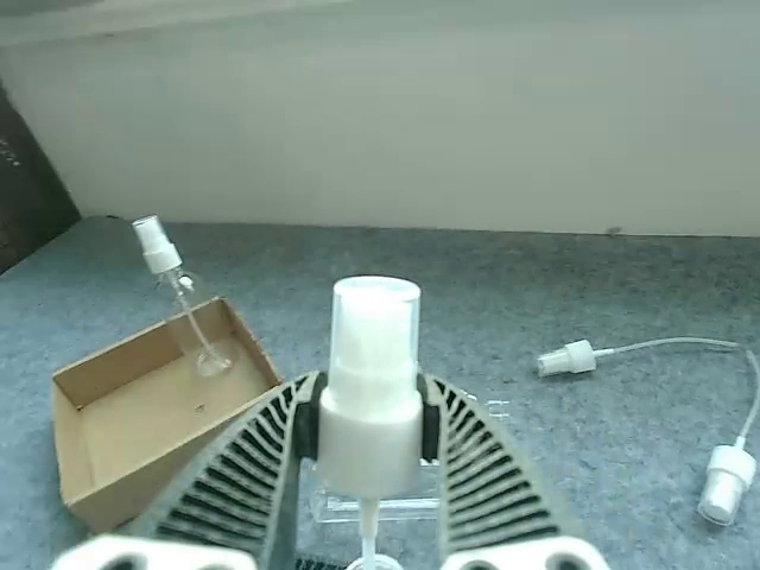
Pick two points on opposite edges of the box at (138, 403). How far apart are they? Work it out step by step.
Real size ≈ 17.9 cm
Endpoints: (59, 476), (236, 315)
Size in pixels = √((236 − 59)² + (476 − 315)²) = 239 px
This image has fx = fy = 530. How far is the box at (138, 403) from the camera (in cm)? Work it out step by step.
Distance from the camera = focal length × real size / size in pixels = 530 × 17.9 / 239 = 39.7 cm
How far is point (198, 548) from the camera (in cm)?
7.2
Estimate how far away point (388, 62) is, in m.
0.496
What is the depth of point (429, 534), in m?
0.323
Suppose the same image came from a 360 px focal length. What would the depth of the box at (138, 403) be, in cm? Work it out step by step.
Distance from the camera = focal length × real size / size in pixels = 360 × 17.9 / 239 = 27.0 cm
